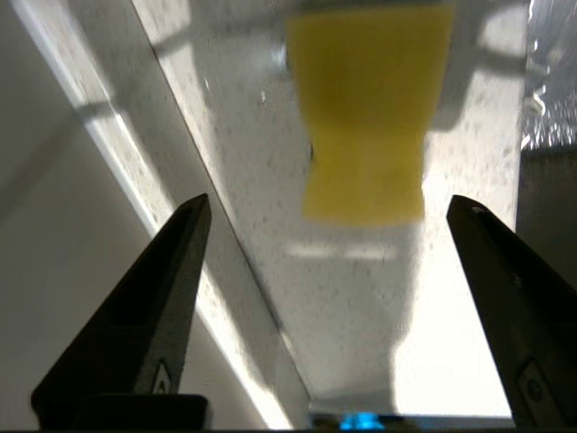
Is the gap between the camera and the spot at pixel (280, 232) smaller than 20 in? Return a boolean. True
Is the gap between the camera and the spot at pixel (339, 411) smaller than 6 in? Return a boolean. False
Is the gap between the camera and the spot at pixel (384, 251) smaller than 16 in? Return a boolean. True
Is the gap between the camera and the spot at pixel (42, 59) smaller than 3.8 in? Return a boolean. False
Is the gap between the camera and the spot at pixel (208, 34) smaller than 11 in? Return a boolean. True
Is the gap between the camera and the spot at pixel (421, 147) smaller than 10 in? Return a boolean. True
